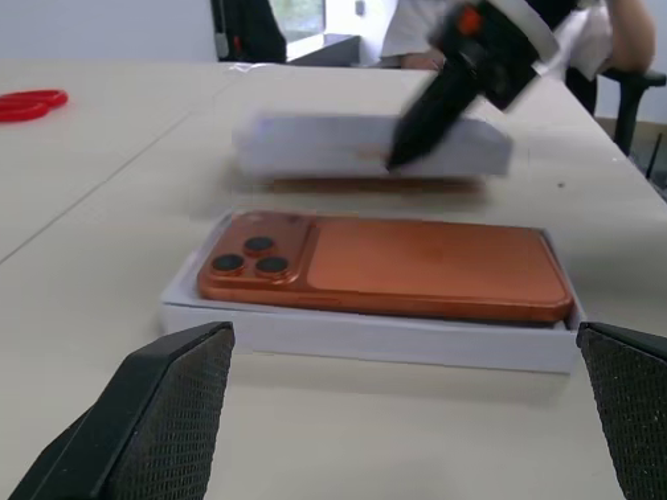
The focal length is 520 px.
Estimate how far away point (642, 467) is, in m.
0.08
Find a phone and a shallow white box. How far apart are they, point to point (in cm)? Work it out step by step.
Phone: pixel (277, 258), depth ≈ 23.1 cm
Shallow white box: pixel (266, 330), depth ≈ 22.2 cm
Offset in the image plane ≈ 3.1 cm
Depth offset = 23.1 - 22.2 = 0.9 cm
Straight-line distance = sqrt(offset in the image plane^2 + depth offset^2) = sqrt(3.1^2 + 0.9^2) = 3.2 cm
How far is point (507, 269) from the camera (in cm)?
23.7
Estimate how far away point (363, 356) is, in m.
0.22
